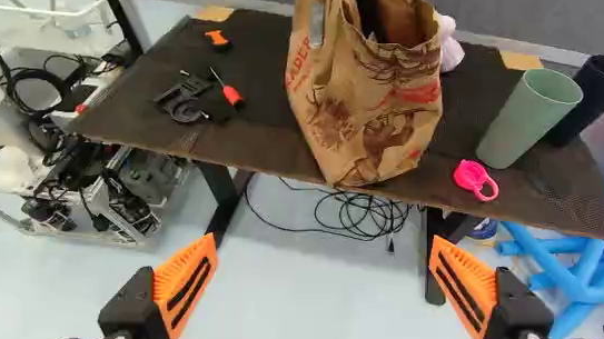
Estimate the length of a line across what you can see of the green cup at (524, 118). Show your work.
Real size ~ 8.4 cm
Edges: (506, 100), (542, 136)
Size in the image = sqrt((542 - 506)**2 + (136 - 100)**2) = 51 px
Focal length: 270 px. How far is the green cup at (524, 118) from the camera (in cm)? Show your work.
Depth = focal length * real size / size in the image = 270 * 8.4 / 51 = 44.5 cm
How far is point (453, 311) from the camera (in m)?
0.987
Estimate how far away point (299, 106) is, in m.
0.519
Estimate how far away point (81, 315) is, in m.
0.890
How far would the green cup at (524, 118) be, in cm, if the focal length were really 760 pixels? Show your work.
Depth = focal length * real size / size in the image = 760 * 8.4 / 51 = 125.2 cm
